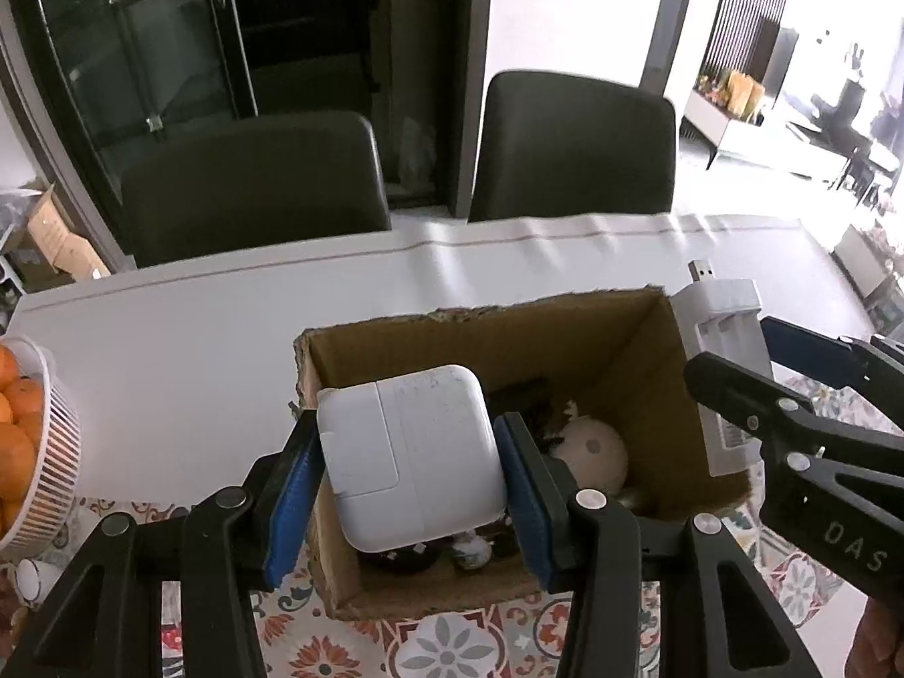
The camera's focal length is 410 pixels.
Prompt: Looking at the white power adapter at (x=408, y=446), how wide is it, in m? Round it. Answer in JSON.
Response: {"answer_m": 0.04}

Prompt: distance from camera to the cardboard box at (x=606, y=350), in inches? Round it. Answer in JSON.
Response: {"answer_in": 11}

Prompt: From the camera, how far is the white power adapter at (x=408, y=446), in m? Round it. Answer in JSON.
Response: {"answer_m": 0.10}

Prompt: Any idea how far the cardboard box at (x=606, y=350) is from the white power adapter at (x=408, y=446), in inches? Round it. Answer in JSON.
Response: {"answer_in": 9}

